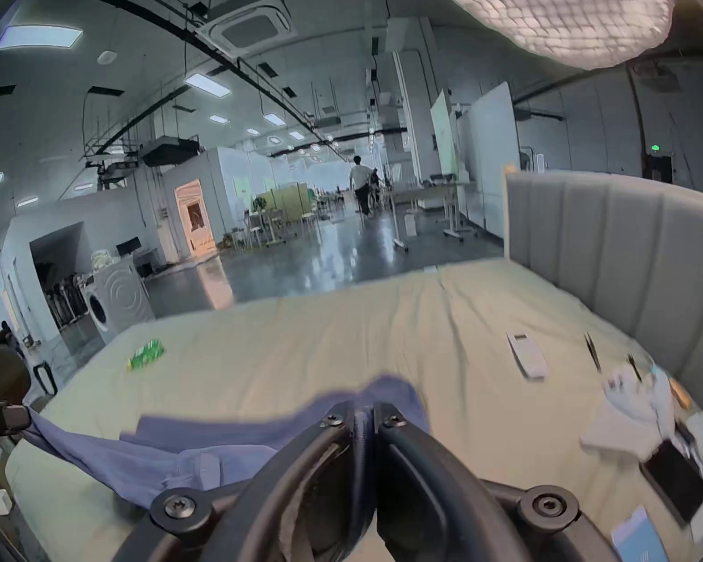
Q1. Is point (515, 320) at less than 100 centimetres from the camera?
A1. yes

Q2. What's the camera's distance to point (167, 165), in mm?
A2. 5824 millimetres

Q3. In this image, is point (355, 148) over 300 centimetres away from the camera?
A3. yes

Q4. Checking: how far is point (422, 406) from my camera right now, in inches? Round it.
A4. 15 inches

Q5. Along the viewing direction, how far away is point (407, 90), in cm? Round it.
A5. 469 centimetres

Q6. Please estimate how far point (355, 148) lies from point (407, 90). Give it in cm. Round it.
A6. 242 centimetres

